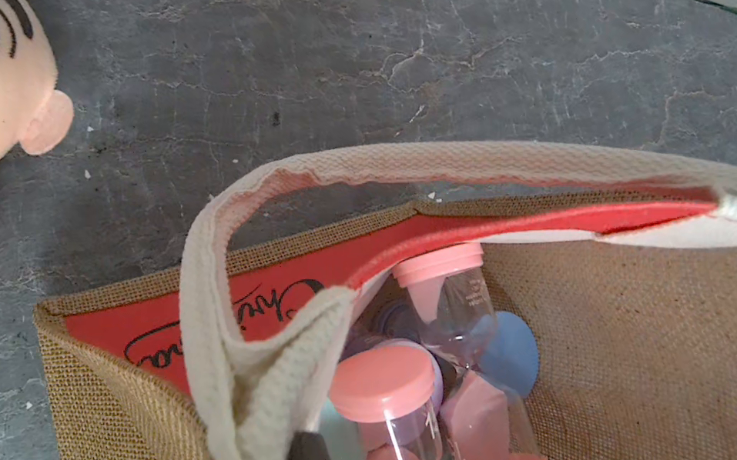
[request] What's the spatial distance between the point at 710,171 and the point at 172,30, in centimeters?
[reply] approximately 26.9 cm
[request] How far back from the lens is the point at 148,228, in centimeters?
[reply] approximately 28.2 cm
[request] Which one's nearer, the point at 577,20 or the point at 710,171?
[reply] the point at 710,171
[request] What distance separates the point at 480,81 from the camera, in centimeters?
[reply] approximately 41.0 cm
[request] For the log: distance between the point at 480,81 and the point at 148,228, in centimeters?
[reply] approximately 26.8 cm
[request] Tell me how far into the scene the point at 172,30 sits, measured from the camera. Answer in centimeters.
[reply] approximately 28.9 cm
